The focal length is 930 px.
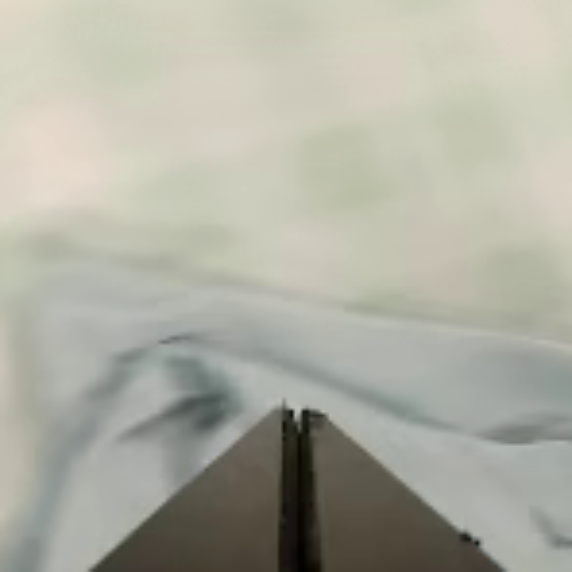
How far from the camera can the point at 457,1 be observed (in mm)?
447

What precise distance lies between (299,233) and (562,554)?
20.1cm

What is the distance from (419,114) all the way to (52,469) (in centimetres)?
23.3

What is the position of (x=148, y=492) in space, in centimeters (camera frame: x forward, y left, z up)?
(41.1, 6.0, -9.1)

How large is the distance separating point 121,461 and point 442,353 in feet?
0.52

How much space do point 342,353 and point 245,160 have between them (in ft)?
0.33

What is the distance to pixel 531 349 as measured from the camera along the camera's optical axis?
45.1cm

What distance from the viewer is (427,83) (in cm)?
44.3

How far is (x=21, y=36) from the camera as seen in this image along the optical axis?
39.0 cm

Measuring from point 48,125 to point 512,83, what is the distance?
222 millimetres

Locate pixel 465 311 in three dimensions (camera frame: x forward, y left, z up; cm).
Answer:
(45.0, -8.8, -1.2)

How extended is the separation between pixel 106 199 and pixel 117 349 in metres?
0.07

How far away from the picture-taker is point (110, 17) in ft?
1.31

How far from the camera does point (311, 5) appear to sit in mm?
426

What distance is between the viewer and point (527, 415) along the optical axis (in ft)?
1.48

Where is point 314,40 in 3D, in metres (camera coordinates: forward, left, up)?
(0.427, -0.013, 0.113)

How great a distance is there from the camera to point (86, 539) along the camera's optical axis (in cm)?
40.4

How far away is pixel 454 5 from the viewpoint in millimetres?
446
